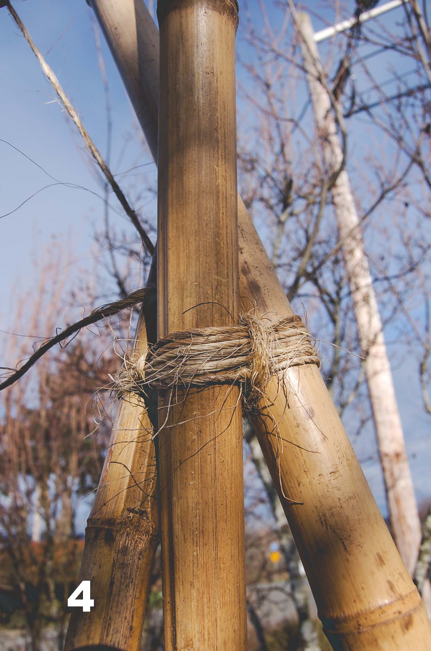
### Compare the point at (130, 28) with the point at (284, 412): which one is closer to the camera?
the point at (284, 412)

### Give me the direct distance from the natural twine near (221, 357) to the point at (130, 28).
33.3 cm

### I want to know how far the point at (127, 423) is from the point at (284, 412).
13.7 cm

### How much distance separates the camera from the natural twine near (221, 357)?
54.7 cm

